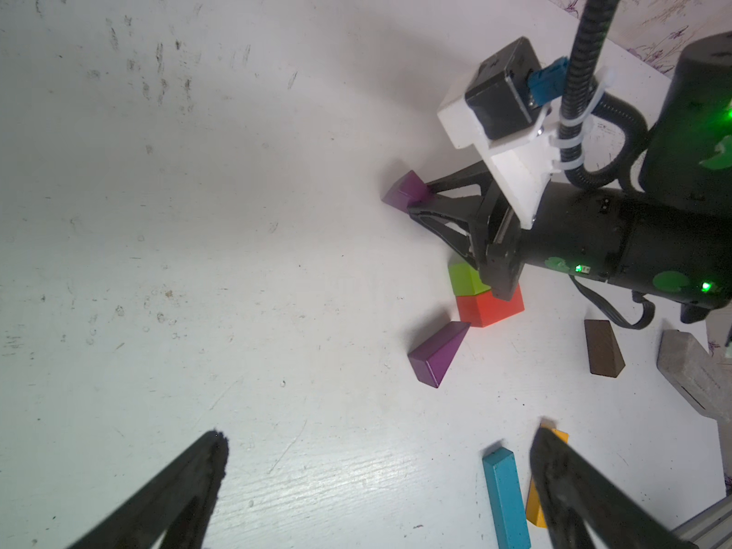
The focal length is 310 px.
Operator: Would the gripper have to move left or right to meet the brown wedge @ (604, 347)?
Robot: Right
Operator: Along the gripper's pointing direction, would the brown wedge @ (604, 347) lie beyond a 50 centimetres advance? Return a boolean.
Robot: False
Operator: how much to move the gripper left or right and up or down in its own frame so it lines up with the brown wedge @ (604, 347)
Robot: 27.6 centimetres right / 16.1 centimetres down
